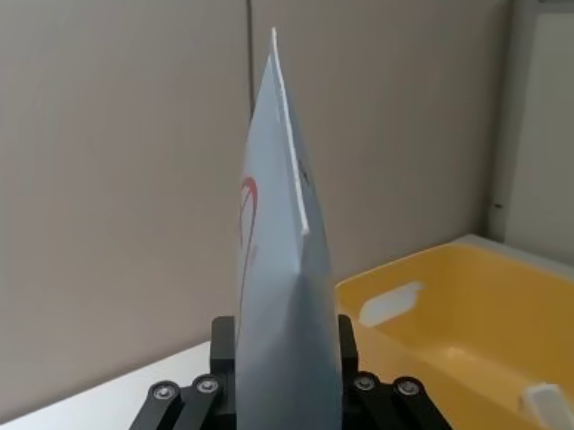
How far does the camera sit from the spot at (96, 39)? (Unit: mm)
roughly 493 mm
Where along the depth axis is the spot at (386, 315), counting from the camera? (Unit: mm)
roughly 636 mm
What's the distance to the spot at (463, 278) from the camera position? (Unit: mm)
roughly 625 mm
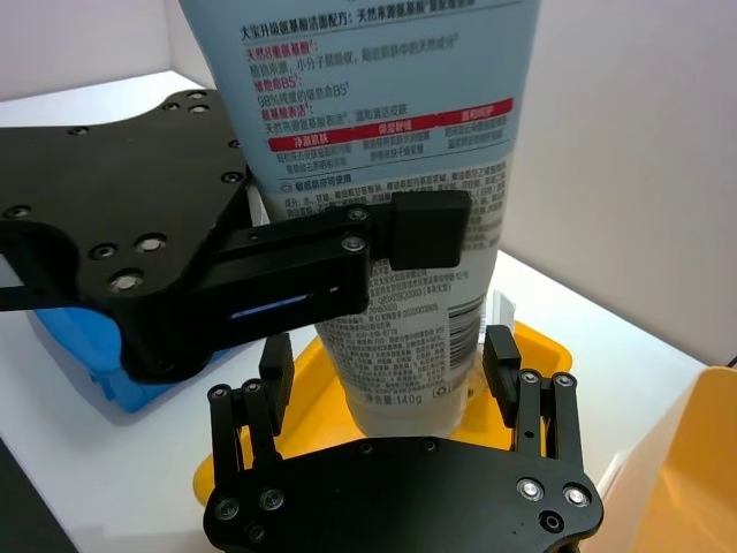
How far does the camera sit from the spot at (673, 535)? (Unit: mm)
roughly 343 mm
Where along the depth axis is the spot at (228, 381), counting from the camera? (Unit: mm)
roughly 386 mm
What's the distance to the spot at (91, 74) from the camera position? (Unit: mm)
roughly 773 mm
